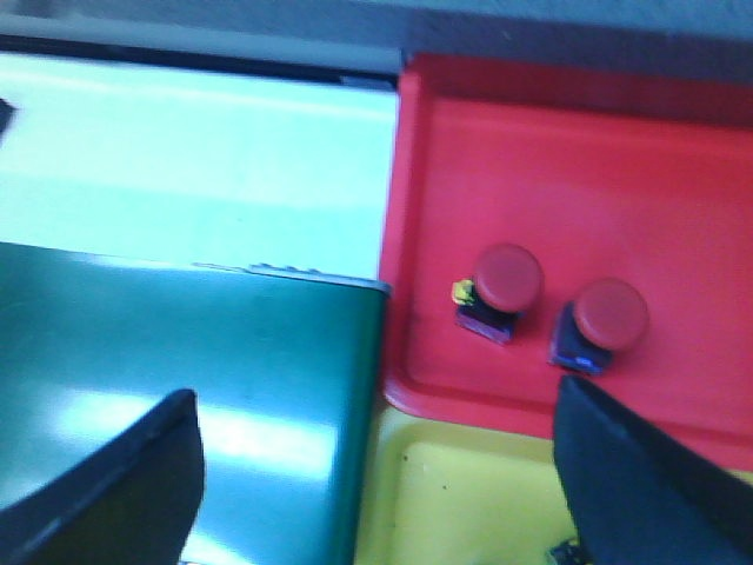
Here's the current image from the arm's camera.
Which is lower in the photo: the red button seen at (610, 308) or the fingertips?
The fingertips.
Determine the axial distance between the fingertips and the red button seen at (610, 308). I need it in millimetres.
178 millimetres.
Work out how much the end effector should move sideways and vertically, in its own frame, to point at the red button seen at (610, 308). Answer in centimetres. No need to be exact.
Right 12 centimetres; down 5 centimetres.
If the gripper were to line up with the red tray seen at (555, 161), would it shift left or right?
Right.
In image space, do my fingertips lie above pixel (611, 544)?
Yes.
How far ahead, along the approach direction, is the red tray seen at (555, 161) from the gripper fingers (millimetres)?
315 millimetres.
